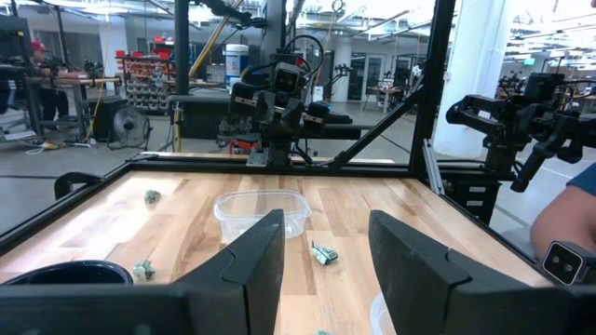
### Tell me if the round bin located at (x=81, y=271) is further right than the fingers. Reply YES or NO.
NO.

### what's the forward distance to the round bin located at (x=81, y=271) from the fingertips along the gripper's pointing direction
Approx. 12.5 cm.

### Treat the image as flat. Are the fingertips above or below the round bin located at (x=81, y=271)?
Above.

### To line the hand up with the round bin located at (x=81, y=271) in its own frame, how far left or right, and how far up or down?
20.9 cm left, 12.2 cm down.

